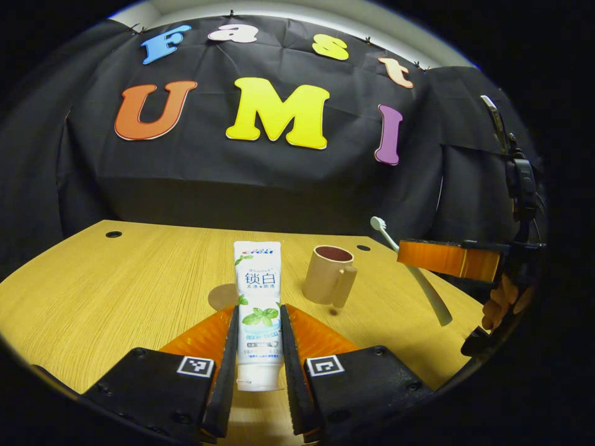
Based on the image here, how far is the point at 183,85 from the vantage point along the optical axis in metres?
0.426

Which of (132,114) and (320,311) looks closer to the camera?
(320,311)

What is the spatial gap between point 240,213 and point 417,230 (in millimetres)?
778

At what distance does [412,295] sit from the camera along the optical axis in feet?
1.240

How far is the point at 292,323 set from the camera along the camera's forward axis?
116mm

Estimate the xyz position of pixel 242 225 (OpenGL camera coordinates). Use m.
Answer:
(-0.177, -0.008, -0.623)

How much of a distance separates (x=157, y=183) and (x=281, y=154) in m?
0.404

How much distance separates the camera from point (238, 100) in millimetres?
511

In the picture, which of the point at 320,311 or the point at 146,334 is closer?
the point at 146,334

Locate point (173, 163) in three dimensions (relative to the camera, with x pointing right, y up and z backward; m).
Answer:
(-0.362, 0.209, -0.485)

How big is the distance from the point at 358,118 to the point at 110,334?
0.924m

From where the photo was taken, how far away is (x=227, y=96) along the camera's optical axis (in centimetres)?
49.5

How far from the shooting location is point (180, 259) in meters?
0.364

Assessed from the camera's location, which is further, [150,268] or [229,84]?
[229,84]

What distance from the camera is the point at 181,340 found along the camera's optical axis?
0.250 ft

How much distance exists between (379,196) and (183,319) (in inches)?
30.17

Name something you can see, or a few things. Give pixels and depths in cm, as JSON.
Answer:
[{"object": "desk", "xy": [114, 297], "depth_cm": 18.3}, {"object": "toothpaste", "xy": [258, 310], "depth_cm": 12.0}]

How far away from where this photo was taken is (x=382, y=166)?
27.62 inches
